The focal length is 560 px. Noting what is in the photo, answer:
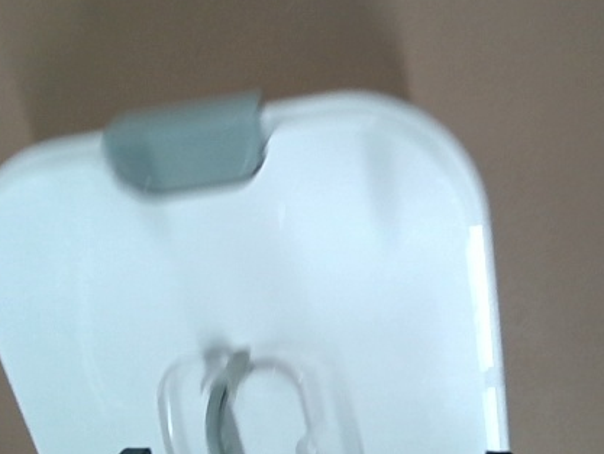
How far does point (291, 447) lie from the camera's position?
275 mm

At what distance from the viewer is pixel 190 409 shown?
10.84 inches

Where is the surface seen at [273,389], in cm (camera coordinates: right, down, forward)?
(-1.4, 7.8, 26.6)

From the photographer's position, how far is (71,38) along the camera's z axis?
0.386 meters

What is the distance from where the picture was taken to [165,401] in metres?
0.275

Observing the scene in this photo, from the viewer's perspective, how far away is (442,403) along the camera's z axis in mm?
256

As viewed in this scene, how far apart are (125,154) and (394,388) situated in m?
0.156

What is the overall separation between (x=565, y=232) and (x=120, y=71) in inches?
12.61

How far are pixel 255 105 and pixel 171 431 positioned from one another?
16.5 centimetres

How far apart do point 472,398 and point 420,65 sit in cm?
21.5

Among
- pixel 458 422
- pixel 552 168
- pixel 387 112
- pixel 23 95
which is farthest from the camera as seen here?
pixel 23 95

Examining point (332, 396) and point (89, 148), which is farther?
point (332, 396)

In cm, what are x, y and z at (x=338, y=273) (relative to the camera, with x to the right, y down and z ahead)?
(1.6, 2.0, 24.3)

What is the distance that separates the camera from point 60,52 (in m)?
0.389

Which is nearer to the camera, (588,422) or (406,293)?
(406,293)

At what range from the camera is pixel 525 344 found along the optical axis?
0.403 meters

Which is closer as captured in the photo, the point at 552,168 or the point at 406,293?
the point at 406,293

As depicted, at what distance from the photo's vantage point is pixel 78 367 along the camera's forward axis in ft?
0.898

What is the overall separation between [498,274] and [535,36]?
0.524ft

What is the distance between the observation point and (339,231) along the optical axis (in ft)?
0.777

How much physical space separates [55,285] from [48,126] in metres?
0.183

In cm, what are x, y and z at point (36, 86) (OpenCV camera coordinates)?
(-17.5, -9.3, 39.7)

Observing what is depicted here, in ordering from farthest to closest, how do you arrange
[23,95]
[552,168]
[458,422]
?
[23,95] → [552,168] → [458,422]
